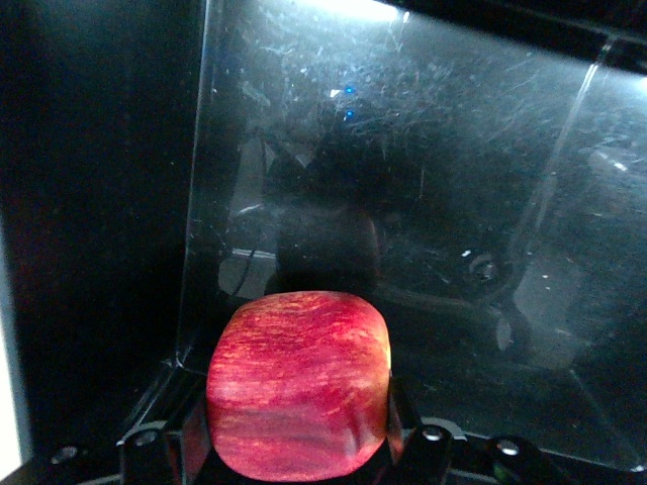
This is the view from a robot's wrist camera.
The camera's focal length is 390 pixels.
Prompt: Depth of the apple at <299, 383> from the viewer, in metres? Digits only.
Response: 0.125

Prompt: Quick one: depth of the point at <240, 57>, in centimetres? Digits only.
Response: 16.3

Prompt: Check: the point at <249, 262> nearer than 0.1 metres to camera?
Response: nope

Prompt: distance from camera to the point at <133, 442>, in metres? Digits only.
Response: 0.110

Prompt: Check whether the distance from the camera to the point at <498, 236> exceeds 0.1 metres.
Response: yep

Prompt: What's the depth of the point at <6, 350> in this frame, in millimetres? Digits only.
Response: 107

